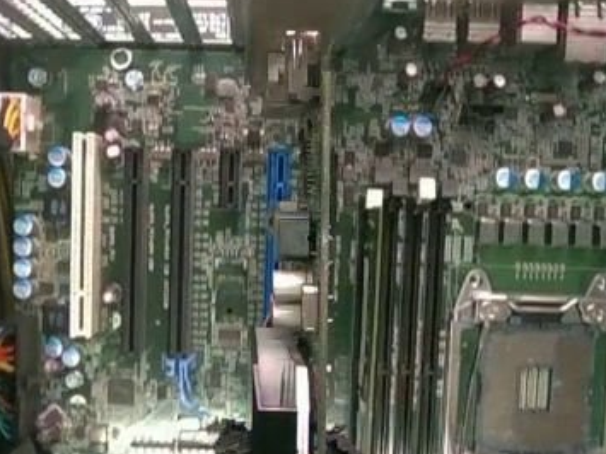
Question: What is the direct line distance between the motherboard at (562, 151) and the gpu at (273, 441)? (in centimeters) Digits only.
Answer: 21.8

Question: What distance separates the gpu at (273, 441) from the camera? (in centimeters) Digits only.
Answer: 12.9

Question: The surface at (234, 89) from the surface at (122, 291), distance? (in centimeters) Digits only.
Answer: 10.0

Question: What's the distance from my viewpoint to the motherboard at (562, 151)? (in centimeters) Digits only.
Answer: 29.8

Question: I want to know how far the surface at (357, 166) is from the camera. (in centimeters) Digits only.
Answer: 29.4

